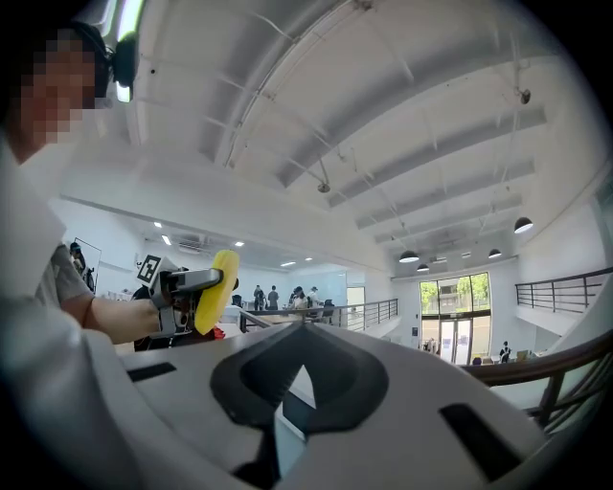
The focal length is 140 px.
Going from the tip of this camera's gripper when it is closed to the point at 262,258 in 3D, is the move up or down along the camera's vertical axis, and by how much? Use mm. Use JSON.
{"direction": "down", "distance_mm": 376}

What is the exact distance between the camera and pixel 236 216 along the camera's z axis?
2.241 m

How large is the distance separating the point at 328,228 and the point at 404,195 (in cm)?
223.3

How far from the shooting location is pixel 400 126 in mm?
1640

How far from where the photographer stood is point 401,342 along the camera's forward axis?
577.3 centimetres

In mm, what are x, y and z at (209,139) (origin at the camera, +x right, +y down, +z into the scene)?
(-1525, -1741, 1707)

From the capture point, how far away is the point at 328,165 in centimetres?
257.2

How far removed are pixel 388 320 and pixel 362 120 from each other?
6877 mm

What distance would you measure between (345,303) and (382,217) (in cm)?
334.8

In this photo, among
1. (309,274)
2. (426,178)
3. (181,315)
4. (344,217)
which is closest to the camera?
(181,315)

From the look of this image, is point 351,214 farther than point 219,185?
Yes

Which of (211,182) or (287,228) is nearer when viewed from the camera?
(211,182)

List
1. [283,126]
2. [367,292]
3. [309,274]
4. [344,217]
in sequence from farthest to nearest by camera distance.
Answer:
[309,274] → [367,292] → [344,217] → [283,126]

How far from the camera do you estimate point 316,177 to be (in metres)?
2.006

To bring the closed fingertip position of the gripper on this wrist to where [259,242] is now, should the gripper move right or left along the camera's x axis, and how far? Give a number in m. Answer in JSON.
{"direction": "left", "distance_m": 0.806}

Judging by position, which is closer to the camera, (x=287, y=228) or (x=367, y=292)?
(x=287, y=228)

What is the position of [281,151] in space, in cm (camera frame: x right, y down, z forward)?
(-43.2, -170.8, 223.4)

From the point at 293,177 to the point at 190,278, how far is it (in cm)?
289.6

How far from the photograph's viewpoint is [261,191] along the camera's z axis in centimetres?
262.8

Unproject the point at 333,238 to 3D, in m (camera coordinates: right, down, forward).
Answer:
(0.748, -0.278, 3.821)

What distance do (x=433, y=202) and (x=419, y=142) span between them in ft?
6.120

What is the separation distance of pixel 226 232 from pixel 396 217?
431.8cm

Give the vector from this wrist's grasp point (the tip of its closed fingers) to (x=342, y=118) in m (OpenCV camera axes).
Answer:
(0.535, -1.948, 1.529)

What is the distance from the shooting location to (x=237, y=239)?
89.54 inches

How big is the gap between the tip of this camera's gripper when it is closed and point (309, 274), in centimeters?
630.9

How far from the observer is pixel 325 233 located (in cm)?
361.2

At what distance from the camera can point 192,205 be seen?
70.85 inches
